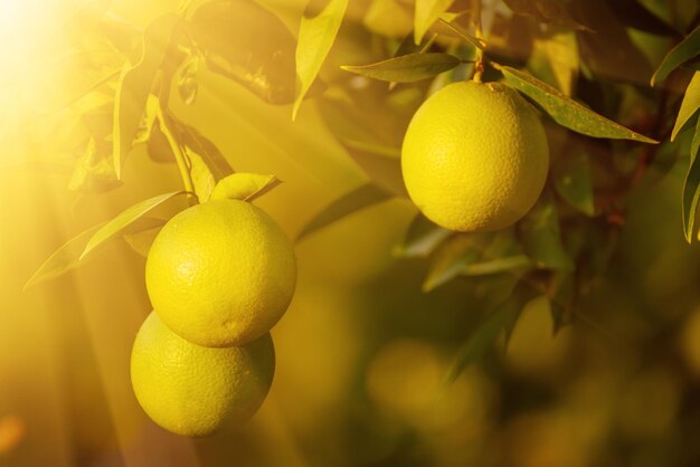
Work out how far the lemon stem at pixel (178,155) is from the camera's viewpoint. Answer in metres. 0.758
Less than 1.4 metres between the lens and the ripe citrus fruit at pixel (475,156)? Yes
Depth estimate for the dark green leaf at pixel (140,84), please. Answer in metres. 0.735
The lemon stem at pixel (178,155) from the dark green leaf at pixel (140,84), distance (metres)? 0.044
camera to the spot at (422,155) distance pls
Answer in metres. 0.724
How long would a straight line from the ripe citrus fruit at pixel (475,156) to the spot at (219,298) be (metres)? 0.141
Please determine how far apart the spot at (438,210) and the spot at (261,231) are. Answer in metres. 0.091
